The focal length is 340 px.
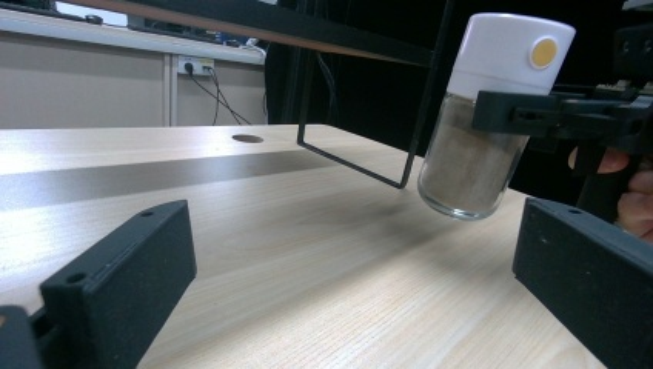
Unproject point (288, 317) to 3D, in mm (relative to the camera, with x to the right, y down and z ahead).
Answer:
(-21, 74, 186)

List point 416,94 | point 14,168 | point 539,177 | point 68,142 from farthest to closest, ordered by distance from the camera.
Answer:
point 416,94 > point 539,177 > point 68,142 > point 14,168

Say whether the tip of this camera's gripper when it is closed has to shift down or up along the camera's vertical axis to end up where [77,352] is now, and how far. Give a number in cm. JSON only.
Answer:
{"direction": "down", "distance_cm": 2.1}

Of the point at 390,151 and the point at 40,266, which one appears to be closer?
the point at 40,266

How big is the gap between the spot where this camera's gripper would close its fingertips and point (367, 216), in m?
0.221

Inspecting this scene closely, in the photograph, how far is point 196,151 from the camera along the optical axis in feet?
1.414

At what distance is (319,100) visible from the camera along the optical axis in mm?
1602

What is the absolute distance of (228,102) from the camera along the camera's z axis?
1.837 meters

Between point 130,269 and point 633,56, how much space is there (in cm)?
33.4

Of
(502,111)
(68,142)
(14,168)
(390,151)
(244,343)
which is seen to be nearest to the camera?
(244,343)

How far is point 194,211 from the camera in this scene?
283mm

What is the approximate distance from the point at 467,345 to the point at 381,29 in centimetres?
135.1

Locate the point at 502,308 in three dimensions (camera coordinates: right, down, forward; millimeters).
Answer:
(120, 84, 225)

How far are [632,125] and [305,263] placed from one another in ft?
0.734

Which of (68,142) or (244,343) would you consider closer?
(244,343)

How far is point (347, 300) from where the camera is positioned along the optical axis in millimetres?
207

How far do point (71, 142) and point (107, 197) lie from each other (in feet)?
0.547

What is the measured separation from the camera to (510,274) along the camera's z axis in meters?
0.268

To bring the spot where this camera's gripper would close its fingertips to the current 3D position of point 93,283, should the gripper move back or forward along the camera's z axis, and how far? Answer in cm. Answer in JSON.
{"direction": "back", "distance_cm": 5.7}

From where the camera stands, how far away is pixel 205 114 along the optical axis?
175.8 centimetres

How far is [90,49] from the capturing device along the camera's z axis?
1341 mm

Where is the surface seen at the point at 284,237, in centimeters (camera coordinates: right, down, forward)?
(-3.3, 4.2, 26.5)

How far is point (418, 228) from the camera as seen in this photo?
0.323 meters

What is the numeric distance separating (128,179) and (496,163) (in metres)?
0.321

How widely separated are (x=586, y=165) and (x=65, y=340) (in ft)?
0.953

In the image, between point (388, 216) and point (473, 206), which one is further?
point (388, 216)

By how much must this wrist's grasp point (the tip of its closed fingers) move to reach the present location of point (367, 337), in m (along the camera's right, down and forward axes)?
(0.013, 0.076, 0.067)
